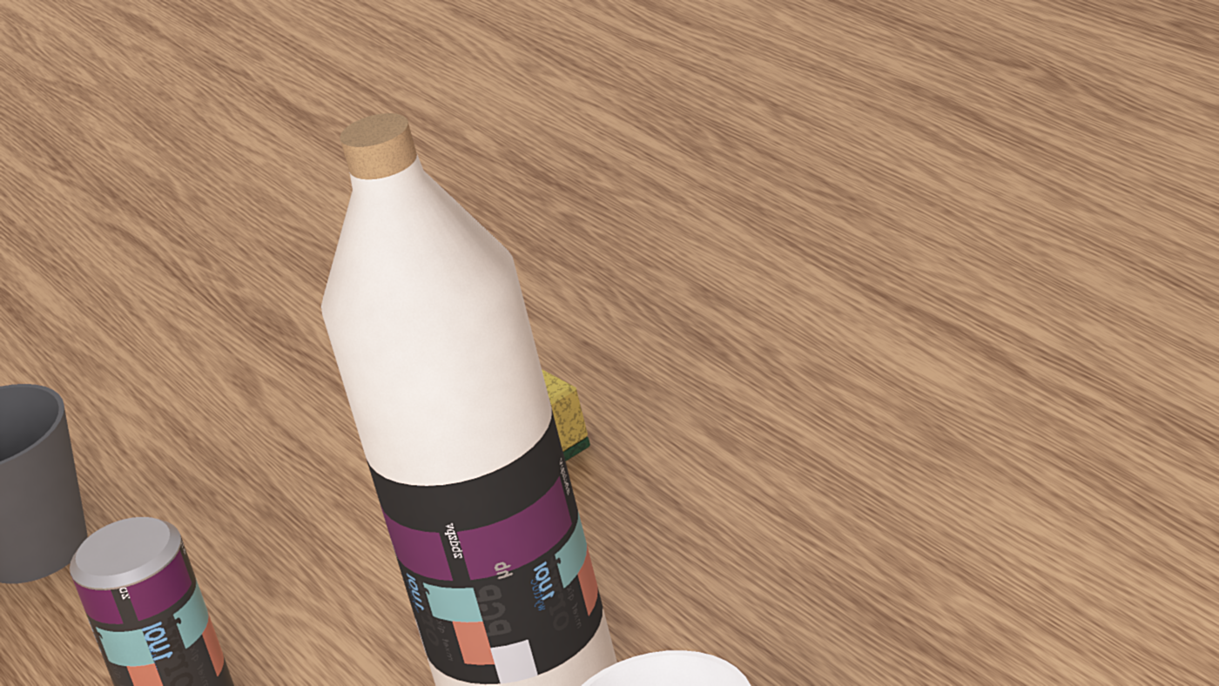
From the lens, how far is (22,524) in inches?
55.87

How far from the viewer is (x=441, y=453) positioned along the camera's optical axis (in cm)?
114.8

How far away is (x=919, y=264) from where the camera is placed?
1.539 meters

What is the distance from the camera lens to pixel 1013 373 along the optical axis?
142.0cm

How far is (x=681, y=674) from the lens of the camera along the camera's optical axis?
43.41 inches

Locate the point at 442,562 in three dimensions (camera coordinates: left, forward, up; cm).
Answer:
(7.6, 118.2, -10.0)

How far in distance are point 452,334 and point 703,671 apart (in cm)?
18.0

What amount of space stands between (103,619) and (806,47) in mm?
796

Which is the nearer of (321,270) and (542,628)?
(542,628)

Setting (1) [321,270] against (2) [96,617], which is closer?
(2) [96,617]

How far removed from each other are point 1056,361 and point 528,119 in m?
0.519

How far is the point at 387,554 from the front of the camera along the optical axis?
4.581 ft

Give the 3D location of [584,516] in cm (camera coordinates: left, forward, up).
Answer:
(1.3, 138.8, -9.3)

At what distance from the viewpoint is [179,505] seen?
1.480 meters

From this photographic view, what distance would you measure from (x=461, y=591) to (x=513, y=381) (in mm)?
107

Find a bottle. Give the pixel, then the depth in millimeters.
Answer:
(458,428), 1142 millimeters

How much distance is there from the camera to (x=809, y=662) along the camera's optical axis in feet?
4.090

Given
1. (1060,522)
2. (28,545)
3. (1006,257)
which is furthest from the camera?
(1006,257)
